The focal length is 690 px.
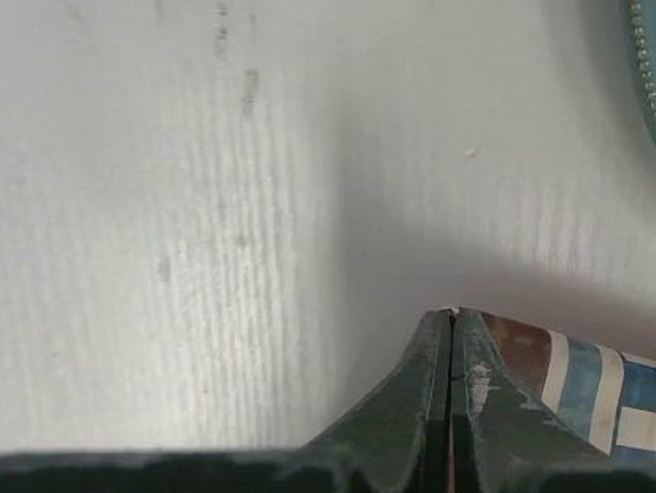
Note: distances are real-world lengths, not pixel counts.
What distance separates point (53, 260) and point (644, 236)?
0.527ft

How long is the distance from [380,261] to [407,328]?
0.070ft

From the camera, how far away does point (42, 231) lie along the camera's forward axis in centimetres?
19.2

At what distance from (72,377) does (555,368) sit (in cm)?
13.0

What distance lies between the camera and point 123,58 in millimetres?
179

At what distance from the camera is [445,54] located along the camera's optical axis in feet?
0.573

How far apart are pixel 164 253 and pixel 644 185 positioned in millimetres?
133

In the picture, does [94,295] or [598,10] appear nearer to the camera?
[598,10]

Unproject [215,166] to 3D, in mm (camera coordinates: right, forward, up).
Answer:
(-28, 185, 21)

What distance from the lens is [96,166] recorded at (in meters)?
0.186

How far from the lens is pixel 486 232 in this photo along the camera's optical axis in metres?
0.187

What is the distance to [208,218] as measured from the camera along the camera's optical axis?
189 mm

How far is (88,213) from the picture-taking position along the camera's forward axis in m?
0.190

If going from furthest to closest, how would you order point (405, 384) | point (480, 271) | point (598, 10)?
point (480, 271), point (598, 10), point (405, 384)

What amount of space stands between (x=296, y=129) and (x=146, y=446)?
3.93 inches

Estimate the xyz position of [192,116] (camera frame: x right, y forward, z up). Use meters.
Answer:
(-0.033, 0.182, 0.033)

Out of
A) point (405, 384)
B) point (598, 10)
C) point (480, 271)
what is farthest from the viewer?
point (480, 271)

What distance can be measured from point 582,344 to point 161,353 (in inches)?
4.50

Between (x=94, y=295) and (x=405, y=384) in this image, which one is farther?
(x=94, y=295)

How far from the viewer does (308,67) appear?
177 millimetres

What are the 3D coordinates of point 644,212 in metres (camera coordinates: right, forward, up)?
(0.090, 0.184, 0.010)

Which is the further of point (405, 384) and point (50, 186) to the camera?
point (50, 186)

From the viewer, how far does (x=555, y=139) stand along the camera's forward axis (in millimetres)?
179
